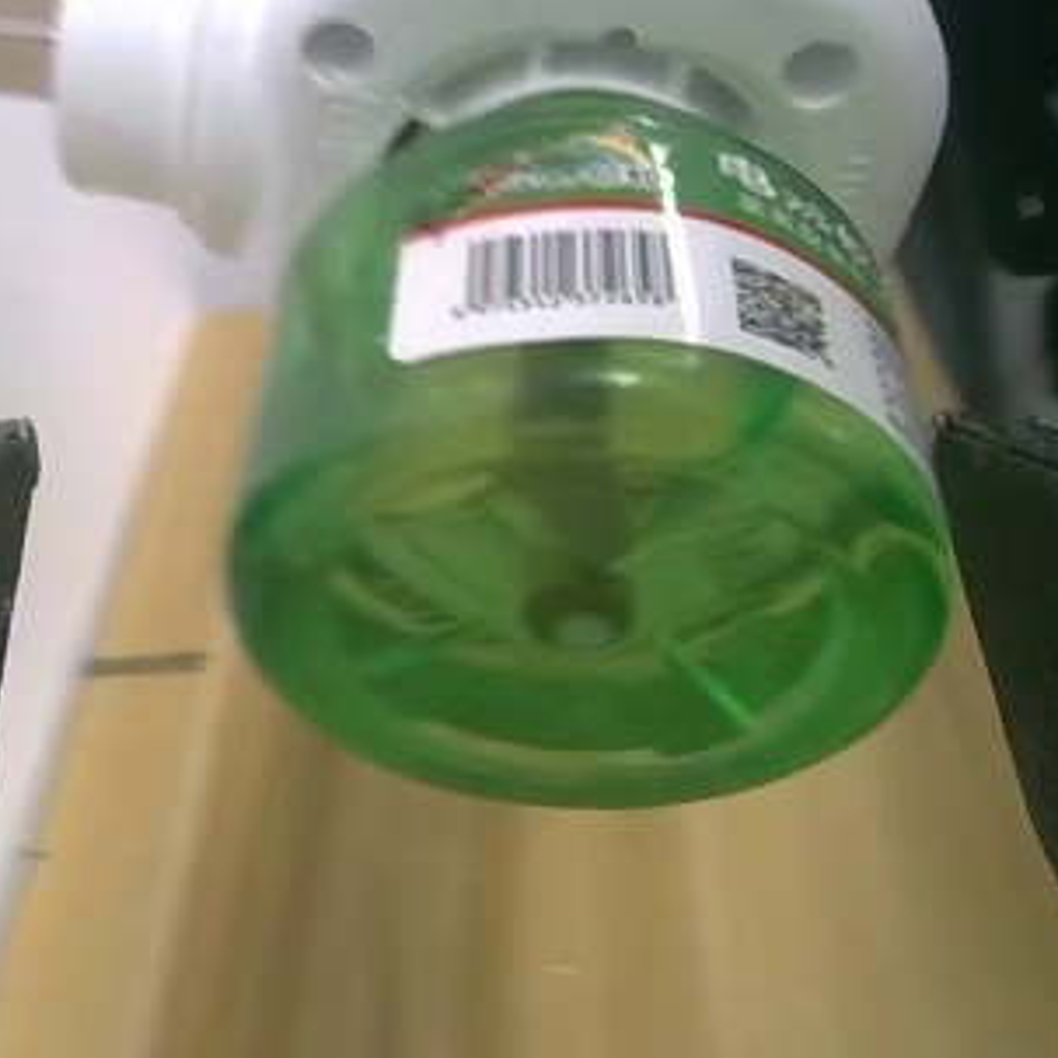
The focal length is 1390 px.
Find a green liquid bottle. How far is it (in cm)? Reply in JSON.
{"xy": [595, 535], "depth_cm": 9.2}
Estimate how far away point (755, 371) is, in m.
0.085
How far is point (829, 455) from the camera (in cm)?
8.8
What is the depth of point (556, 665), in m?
0.100
